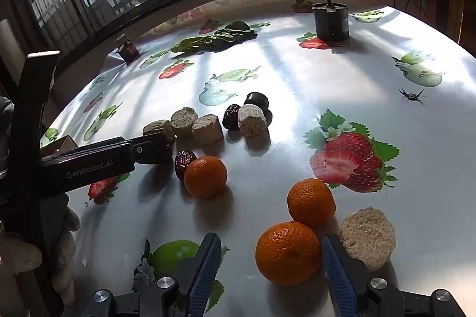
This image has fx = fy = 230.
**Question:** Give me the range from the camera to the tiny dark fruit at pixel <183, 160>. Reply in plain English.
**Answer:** Close to 18.4 centimetres.

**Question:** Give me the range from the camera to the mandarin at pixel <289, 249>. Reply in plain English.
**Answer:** Close to 10.9 centimetres.

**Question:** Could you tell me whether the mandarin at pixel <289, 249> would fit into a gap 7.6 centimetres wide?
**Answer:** yes

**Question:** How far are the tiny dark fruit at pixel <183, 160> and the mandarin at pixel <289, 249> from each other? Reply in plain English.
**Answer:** About 12.2 centimetres, straight-line.

